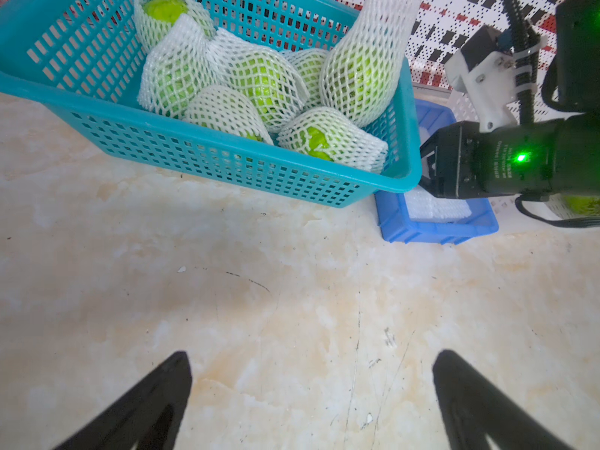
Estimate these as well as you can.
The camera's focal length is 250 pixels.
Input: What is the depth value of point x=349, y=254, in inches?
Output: about 11.8 in
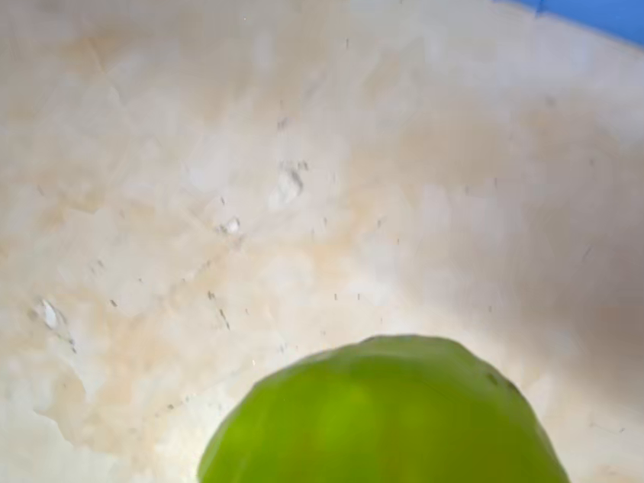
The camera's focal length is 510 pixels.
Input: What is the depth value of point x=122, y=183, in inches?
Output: about 12.0 in
